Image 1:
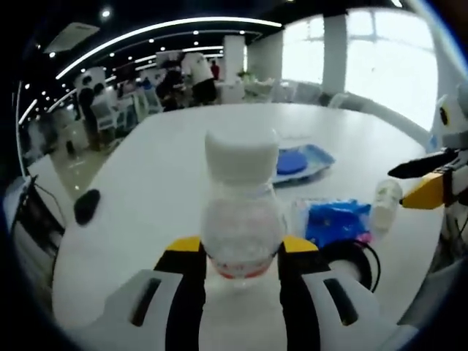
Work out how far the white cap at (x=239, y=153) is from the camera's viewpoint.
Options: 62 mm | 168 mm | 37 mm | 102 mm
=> 62 mm
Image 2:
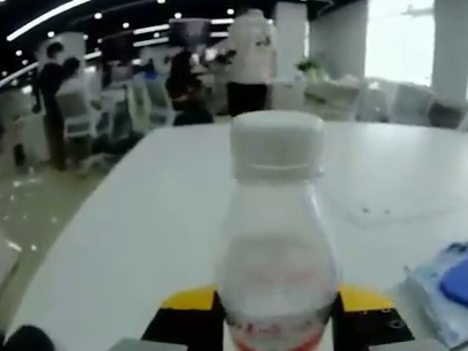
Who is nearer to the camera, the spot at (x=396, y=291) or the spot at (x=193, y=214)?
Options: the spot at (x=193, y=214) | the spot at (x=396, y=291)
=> the spot at (x=396, y=291)
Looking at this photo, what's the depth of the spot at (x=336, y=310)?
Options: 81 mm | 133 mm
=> 81 mm
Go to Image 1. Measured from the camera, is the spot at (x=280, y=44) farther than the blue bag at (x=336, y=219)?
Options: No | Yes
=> Yes
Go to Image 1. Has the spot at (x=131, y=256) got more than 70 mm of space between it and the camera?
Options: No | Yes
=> Yes
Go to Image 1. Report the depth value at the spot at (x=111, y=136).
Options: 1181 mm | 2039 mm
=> 2039 mm
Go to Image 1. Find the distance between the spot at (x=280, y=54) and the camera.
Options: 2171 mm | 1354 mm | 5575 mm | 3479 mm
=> 3479 mm
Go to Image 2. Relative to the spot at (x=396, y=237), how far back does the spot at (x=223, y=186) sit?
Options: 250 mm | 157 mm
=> 157 mm
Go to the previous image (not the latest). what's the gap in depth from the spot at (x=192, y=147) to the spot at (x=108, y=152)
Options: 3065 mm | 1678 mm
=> 1678 mm
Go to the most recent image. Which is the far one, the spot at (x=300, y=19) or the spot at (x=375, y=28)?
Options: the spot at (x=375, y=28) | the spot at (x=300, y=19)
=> the spot at (x=300, y=19)
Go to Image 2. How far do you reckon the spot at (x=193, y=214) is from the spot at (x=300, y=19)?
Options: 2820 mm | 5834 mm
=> 5834 mm
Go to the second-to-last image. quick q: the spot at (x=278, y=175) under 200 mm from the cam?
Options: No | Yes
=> No
